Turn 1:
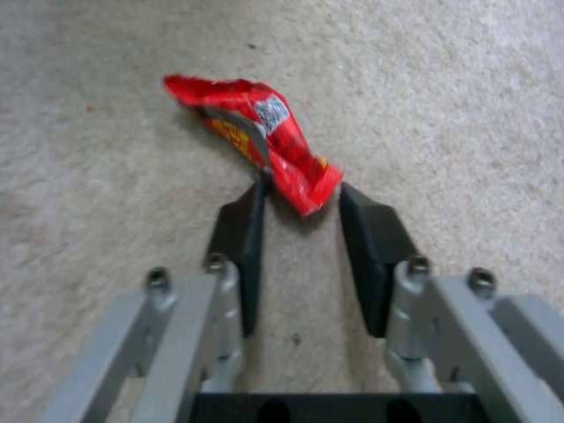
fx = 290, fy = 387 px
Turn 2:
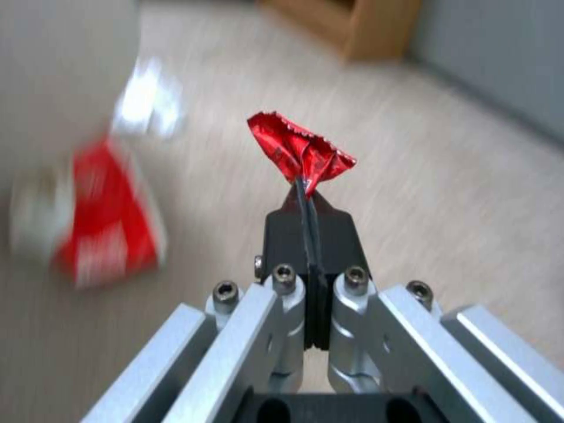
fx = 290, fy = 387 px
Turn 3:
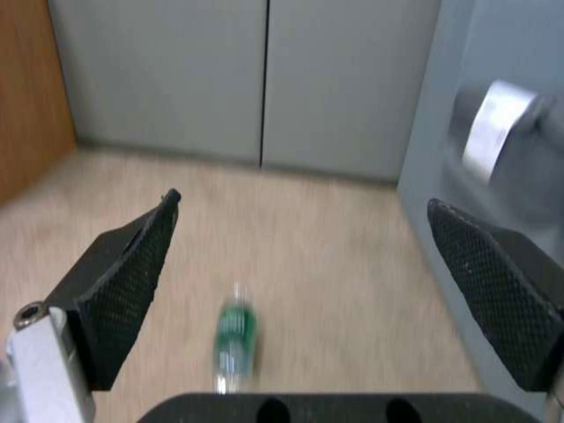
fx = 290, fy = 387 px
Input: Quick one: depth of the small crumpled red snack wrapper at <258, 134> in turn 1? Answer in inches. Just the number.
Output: 4.8
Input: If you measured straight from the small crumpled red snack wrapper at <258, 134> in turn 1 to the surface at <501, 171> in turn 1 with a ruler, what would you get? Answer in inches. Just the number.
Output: 6.2
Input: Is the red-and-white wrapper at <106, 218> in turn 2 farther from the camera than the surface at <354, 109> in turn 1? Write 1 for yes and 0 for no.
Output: 1
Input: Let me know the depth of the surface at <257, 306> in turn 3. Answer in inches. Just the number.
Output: 18.8
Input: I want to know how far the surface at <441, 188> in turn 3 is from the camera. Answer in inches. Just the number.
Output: 22.2
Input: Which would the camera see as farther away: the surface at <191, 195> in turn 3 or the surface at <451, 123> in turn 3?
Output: surface at <191, 195> in turn 3
